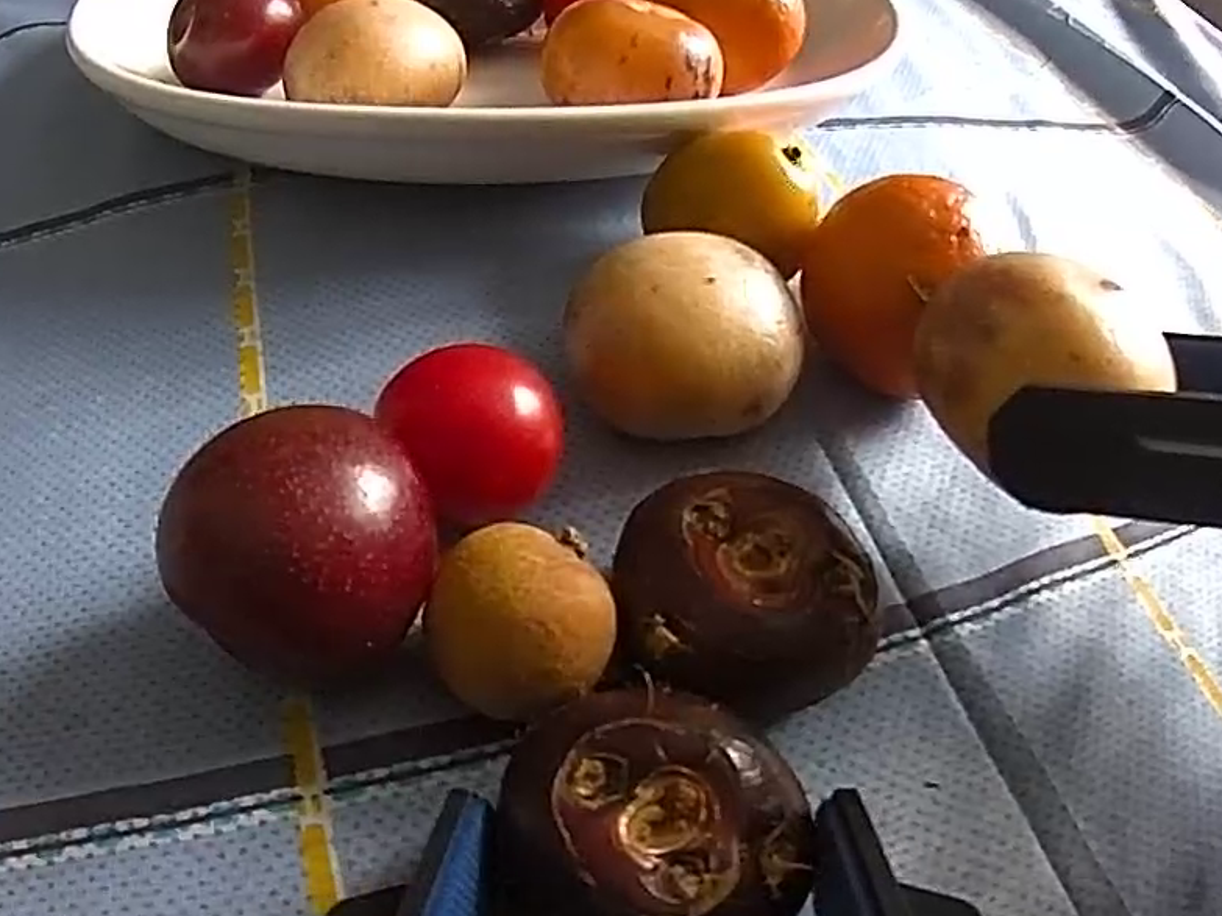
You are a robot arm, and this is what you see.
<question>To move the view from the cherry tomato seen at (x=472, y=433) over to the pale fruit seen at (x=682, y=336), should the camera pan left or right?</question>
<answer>Right.</answer>
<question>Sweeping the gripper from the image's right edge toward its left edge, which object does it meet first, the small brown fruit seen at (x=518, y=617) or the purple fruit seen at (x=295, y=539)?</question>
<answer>The small brown fruit.</answer>
